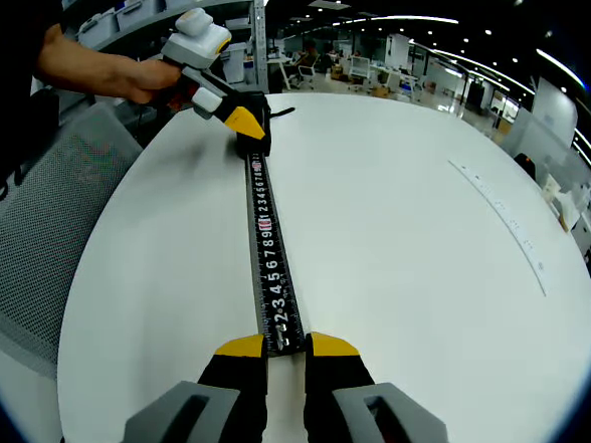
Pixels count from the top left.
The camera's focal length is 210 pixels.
How much distance separates the camera from the blade at 267,250?
A) 16.0cm
B) 26.0cm
A
Which object lies further away from the lens, the spot at pixel 306,152 or the case at 256,111?
A) the case at 256,111
B) the spot at pixel 306,152
B
In this picture, how far from the camera is the spot at pixel 420,80?
A) 362.9cm
B) 604.4cm
A
